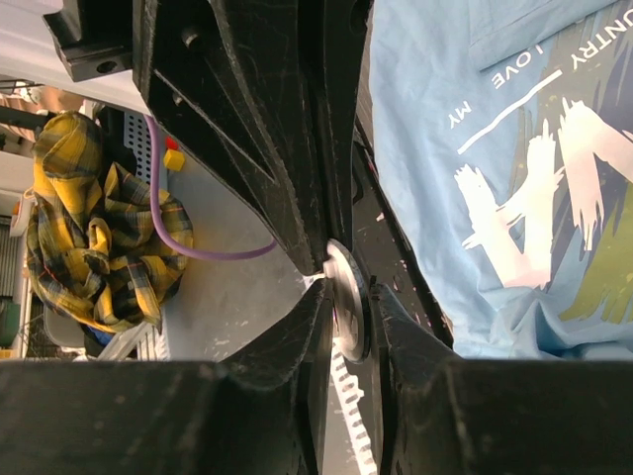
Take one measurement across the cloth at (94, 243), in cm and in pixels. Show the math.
Real size ≈ 30.2 cm
Opposite edges: (38, 138), (137, 323)
Size in the image = √((137 - 38)² + (323 - 138)²) = 210 px
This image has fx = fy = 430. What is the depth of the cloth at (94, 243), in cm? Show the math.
Depth = focal length × real size / size in the image = 430 × 30.2 / 210 = 61.8 cm
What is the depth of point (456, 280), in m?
0.329
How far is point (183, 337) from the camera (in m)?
0.653
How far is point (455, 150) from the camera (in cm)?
36.4
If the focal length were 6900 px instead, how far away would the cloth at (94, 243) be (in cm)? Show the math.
Depth = focal length × real size / size in the image = 6900 × 30.2 / 210 = 992.3 cm
